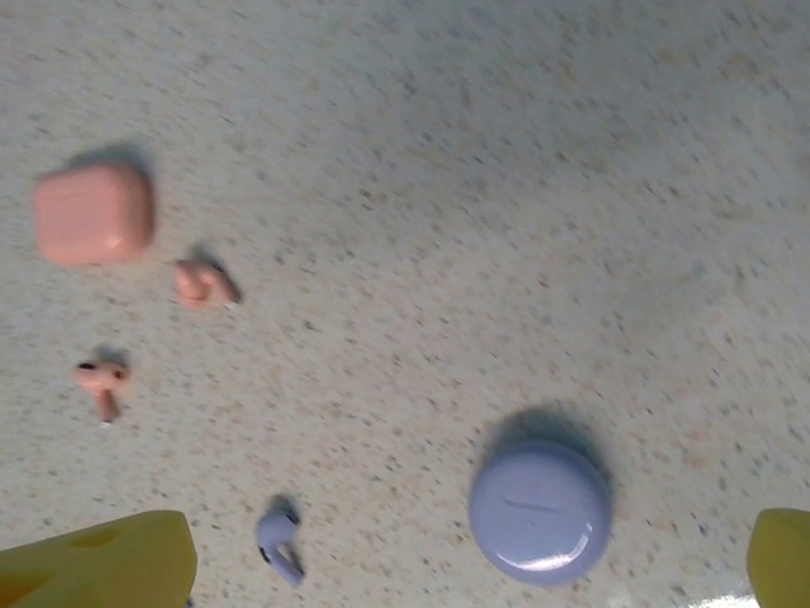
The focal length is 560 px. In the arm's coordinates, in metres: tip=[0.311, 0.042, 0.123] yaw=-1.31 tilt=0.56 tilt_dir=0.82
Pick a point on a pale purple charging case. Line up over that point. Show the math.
Pale purple charging case: pixel (539, 504)
Spot straight below the gripper: (569, 429)
Gap right in the image ≈ -0.008 m
Gap up in the image ≈ -0.022 m
Image right, in the arm's axes = (cos(yaw), sin(yaw)) = (cos(-1.31), sin(-1.31)) = (0.258, -0.966)
Image up, in the arm's axes = (-sin(yaw), cos(yaw)) = (0.966, 0.258)
Move = gap right * image right + gap up * image up = -0.008 * (0.258, -0.966) + (-0.022) * (0.966, 0.258) = (-0.023, 0.002) m
Goal = tip + move = (0.311, 0.042) + (-0.023, 0.002) = (0.288, 0.044) m
Length of the move = sqrt((-0.023)^2 + 0.002^2) = 0.023 m
Lined up to begin with (within 0.02 m)? 0.023 >= 0.02, so no
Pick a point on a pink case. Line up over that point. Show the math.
Pink case: pixel (93, 210)
Spot straight below the gripper: (569, 429)
Gap right in the image ≈ -0.201 m
Gap up in the image ≈ 0.091 m
Image right, in the arm's axes = (cos(yaw), sin(yaw)) = (cos(-1.31), sin(-1.31)) = (0.258, -0.966)
Image up, in the arm's axes = (-sin(yaw), cos(yaw)) = (0.966, 0.258)
Move = gap right * image right + gap up * image up = -0.201 * (0.258, -0.966) + 0.091 * (0.966, 0.258) = (0.036, 0.218) m
Goal = tip + move = (0.311, 0.042) + (0.036, 0.218) = (0.347, 0.260) m
Length of the move = sqrt(0.036^2 + 0.218^2) = 0.221 m
Lined up to begin with (within 0.02 m)? 0.221 >= 0.02, so no
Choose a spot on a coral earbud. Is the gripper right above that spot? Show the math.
Coral earbud: pixel (101, 377)
Spot straight below the gripper: (569, 429)
Gap right in the image ≈ -0.213 m
Gap up in the image ≈ 0.016 m
Image right, in the arm's axes = (cos(yaw), sin(yaw)) = (cos(-1.31), sin(-1.31)) = (0.258, -0.966)
Image up, in the arm's axes = (-sin(yaw), cos(yaw)) = (0.966, 0.258)
Move = gap right * image right + gap up * image up = -0.213 * (0.258, -0.966) + 0.016 * (0.966, 0.258) = (-0.039, 0.210) m
Goal = tip + move = (0.311, 0.042) + (-0.039, 0.210) = (0.272, 0.252) m
Length of the move = sqrt((-0.039)^2 + 0.210^2) = 0.214 m
Lined up (within 0.02 m)? 0.214 >= 0.02, so no
